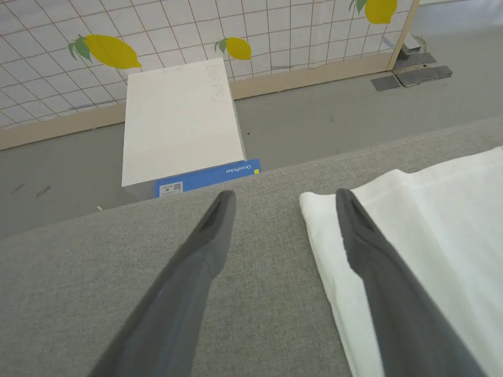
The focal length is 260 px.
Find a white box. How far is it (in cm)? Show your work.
Position in the image: (182, 139)
Endpoints: (124, 139), (236, 118)
Size in the image = √((236 − 124)² + (139 − 118)²) = 114 px
Physical size ≈ 22.7 cm
Depth = focal length × physical size / size in the image = 260 × 22.7 / 114 = 51.8 cm
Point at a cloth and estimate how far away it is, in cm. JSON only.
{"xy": [494, 219], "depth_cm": 18.5}
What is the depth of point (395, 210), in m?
0.19
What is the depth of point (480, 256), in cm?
17.2
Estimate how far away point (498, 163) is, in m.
0.21
